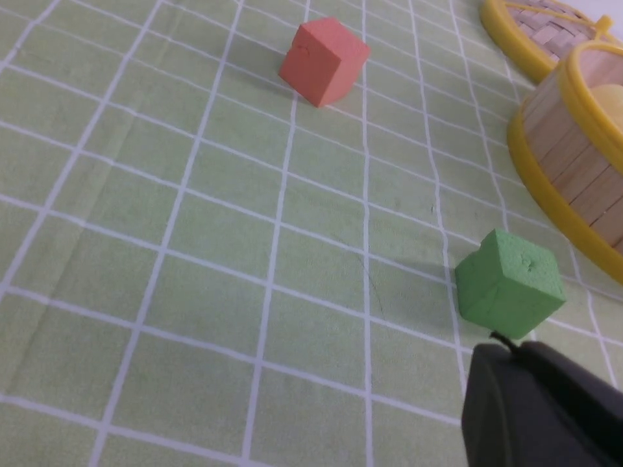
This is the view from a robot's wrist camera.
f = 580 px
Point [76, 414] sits 18.4 centimetres from the camera.
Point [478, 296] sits 28.3 centimetres from the camera.
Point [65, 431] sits 17.9 centimetres from the camera.
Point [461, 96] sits 44.9 centimetres from the camera.
